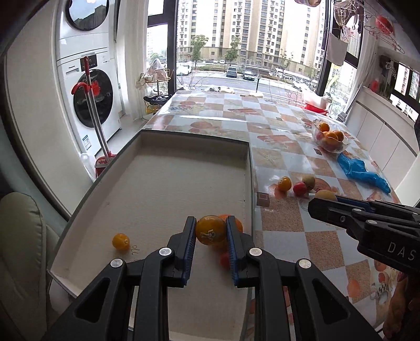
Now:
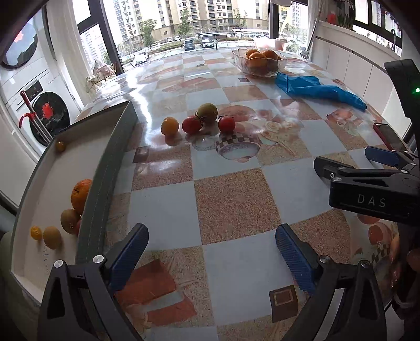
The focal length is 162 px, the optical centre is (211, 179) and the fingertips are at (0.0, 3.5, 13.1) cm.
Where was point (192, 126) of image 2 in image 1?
[301, 190]
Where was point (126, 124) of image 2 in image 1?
[250, 167]
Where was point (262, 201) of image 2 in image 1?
[337, 251]
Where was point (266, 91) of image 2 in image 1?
[333, 168]
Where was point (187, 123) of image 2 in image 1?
[297, 186]
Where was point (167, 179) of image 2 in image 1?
[288, 227]
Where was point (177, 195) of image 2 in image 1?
[296, 239]
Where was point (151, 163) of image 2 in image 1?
[273, 210]
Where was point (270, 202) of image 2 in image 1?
[340, 252]
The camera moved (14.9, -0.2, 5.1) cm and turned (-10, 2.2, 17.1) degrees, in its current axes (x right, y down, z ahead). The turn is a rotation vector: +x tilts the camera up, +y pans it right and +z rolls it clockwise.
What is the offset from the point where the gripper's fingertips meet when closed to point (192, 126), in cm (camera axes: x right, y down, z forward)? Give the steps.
Same point in image 1: (301, 190)
Lens distortion: too large to triangulate
Estimated depth ≈ 17.8 cm
Right of the camera ≈ -2.2 cm
Down from the camera ≈ -6.1 cm
From the fingertips = (right, down, depth) - fingertips = (-2.2, -6.1, 17.8) - (0.0, 3.5, 13.1) = (-2.2, -9.6, 4.7) cm
If I closed now, would that point be between the fingertips? no
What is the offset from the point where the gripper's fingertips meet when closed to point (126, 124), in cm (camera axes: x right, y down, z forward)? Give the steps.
Same point in image 1: (250, 167)
Lens distortion: too large to triangulate
Estimated depth ≈ 19.1 cm
Right of the camera ≈ -11.7 cm
Down from the camera ≈ -7.6 cm
From the fingertips = (right, down, depth) - fingertips = (-11.7, -7.6, 19.1) - (0.0, 3.5, 13.1) = (-11.7, -11.1, 6.0) cm
If I closed now, would that point be between the fingertips? no
